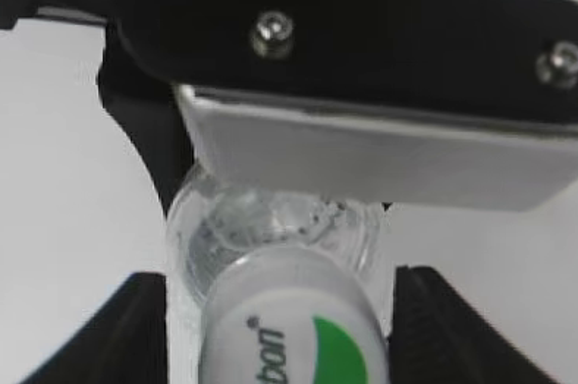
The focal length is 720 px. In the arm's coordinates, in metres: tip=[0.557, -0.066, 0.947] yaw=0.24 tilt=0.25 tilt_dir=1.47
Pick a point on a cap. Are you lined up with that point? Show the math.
Cap: at (289, 358)
Where the gripper would land: (282, 326)
Gap right in the picture ≈ 0.000 m
Gap up in the picture ≈ -0.002 m
Picture right, in the arm's axes = (cos(yaw), sin(yaw)) = (cos(0.24), sin(0.24)) = (0.971, 0.238)
Picture up, in the arm's axes = (-sin(yaw), cos(yaw)) = (-0.238, 0.971)
Move = gap right * picture right + gap up * picture up = 0.000 * (0.971, 0.238) + (-0.002) * (-0.238, 0.971) = (0.000, -0.002) m
Goal = tip + move = (0.557, -0.066) + (0.000, -0.002) = (0.557, -0.068) m
Length of the move = sqrt(0.000^2 + (-0.002)^2) = 0.002 m
Lined up (within 0.02 m)? 0.002 < 0.02, so yes
